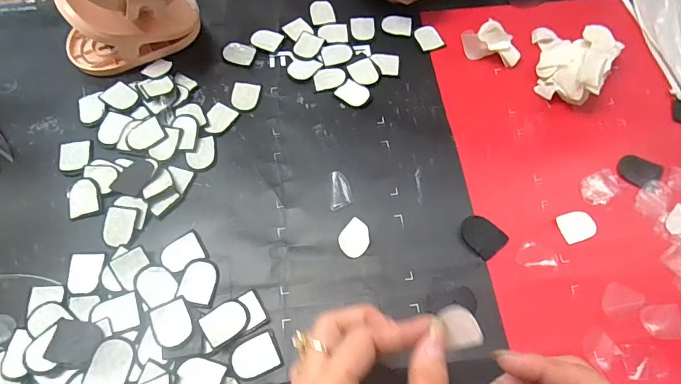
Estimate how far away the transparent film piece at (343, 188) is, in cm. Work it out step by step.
Edges: (337, 171), (336, 210)
Physical span ≈ 3.2 cm
Apparent span = sqrt((337 - 336)^2 + (210 - 171)^2) = 39 px
Focal length ≈ 410 px
Depth = focal length * physical span / apparent span = 410 * 3.2 / 39 = 33.6 cm
